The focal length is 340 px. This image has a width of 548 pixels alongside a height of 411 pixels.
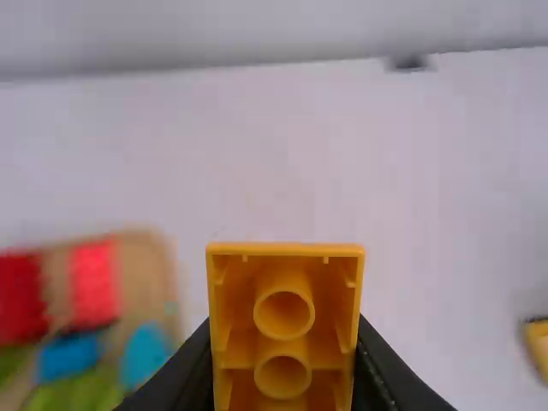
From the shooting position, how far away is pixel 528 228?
386mm

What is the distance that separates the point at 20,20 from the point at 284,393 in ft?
1.310

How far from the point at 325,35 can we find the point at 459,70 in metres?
0.217

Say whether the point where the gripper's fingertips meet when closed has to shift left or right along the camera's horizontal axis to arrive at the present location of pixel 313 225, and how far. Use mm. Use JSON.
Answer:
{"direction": "right", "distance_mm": 33}

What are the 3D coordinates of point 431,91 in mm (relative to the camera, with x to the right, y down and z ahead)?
(210, -164, 463)

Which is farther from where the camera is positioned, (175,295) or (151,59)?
(151,59)

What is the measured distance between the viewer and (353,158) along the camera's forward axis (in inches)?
15.26

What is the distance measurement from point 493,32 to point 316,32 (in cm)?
31.6

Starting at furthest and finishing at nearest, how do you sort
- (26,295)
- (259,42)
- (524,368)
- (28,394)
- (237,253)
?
(259,42), (524,368), (26,295), (28,394), (237,253)

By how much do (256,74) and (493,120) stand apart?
0.330 m

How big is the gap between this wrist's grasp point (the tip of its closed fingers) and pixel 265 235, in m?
0.234

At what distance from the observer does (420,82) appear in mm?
467

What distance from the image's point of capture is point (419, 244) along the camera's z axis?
35.2cm

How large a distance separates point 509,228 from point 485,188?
0.053 m

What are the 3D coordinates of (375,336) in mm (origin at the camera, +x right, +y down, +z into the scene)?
(21, 29, 76)

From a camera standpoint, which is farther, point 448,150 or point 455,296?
point 448,150

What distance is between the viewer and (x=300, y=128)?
39.4cm

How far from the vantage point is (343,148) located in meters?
0.392

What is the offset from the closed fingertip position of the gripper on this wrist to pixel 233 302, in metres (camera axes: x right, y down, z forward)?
(-0.012, -0.011, -0.012)

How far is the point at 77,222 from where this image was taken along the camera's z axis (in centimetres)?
30.3

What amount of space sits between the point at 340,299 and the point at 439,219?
33.2 cm

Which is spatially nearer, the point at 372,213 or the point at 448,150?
the point at 372,213

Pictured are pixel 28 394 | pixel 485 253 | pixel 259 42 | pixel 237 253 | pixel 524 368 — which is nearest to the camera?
pixel 237 253

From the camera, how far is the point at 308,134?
39.2cm

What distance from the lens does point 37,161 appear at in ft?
1.060

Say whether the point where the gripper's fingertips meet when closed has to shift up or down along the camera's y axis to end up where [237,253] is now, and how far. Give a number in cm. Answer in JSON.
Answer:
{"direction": "up", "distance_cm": 2.4}

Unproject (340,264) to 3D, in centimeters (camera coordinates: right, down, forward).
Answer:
(1.4, 1.3, 8.0)
